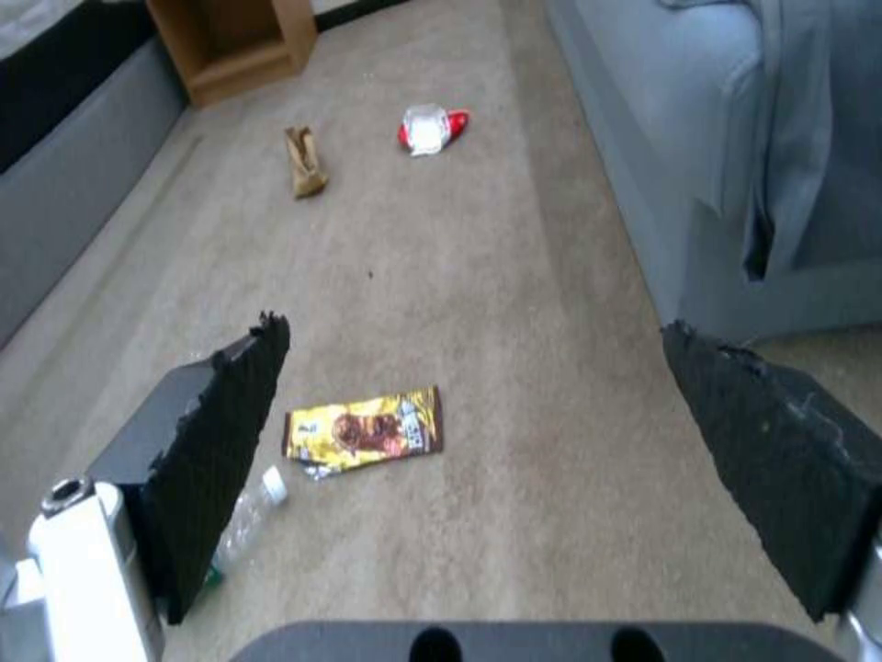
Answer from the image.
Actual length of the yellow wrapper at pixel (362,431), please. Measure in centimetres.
21.0 centimetres.
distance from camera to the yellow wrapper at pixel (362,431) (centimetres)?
57.9 centimetres.
